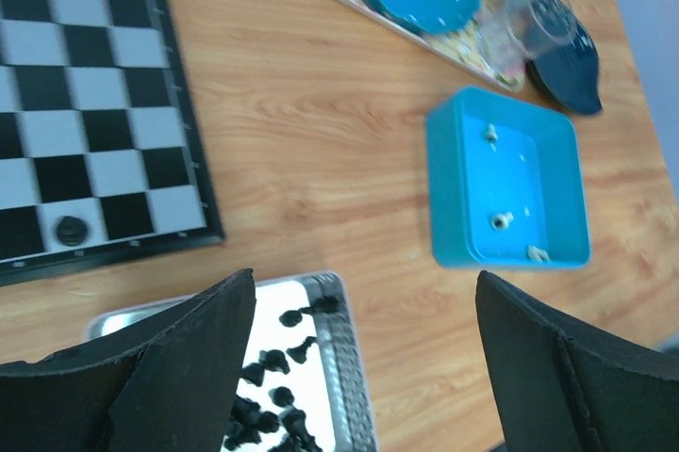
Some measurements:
**If the board near (82, 148) were pushed sideways toward the image's nearest edge, would it go left or right?**
left

**Which direction in the camera image, right or left, would you advise sending the gripper so it ends up farther from the black pawn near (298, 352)?**
right

**Splitting the photo down the middle, which half would be wrong to throw away if the part of the board near (82, 148) is needed, right or left?**
left

